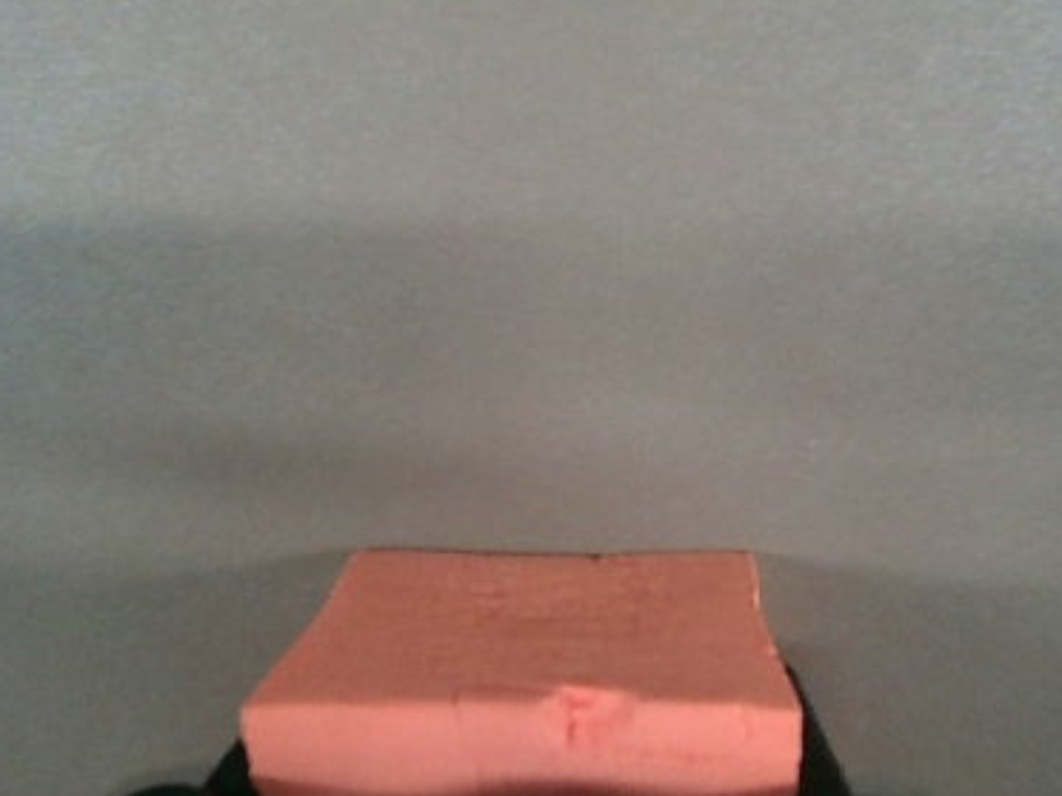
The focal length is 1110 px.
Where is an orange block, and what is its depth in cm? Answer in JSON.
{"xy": [529, 754], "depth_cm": 11.5}
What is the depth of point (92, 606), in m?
0.170
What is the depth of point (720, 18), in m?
0.154
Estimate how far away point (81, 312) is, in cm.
16.4
